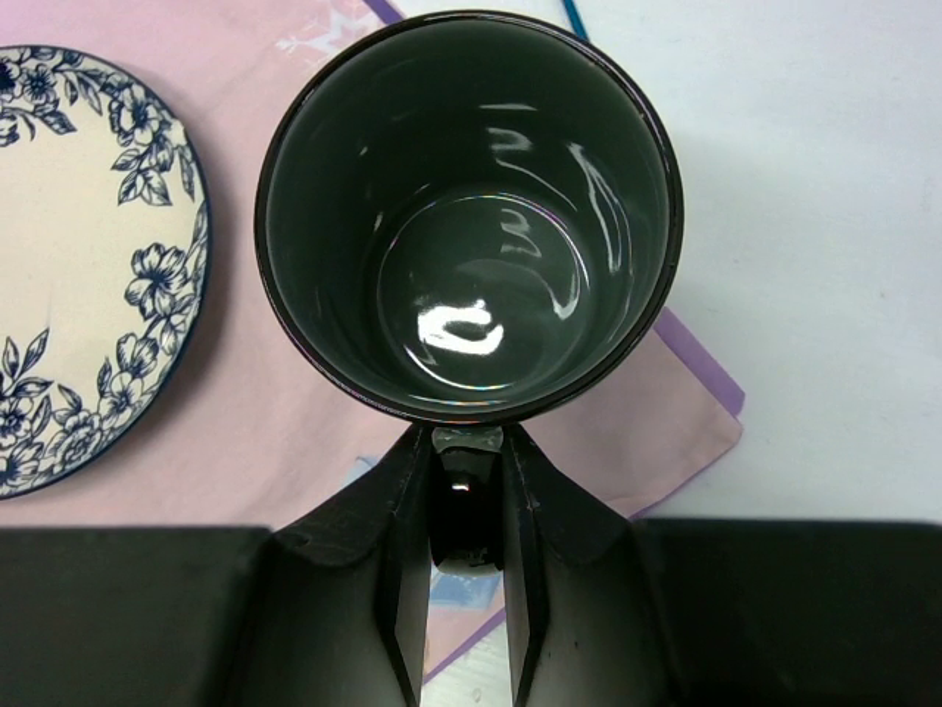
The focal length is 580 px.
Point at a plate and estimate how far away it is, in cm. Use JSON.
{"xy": [103, 190], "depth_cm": 28.0}
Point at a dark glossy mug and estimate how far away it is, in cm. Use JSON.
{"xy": [468, 209], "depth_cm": 16.2}
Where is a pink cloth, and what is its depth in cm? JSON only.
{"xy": [246, 441], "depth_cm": 25.6}
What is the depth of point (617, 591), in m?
0.036
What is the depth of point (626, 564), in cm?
3.4
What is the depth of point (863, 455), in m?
0.228
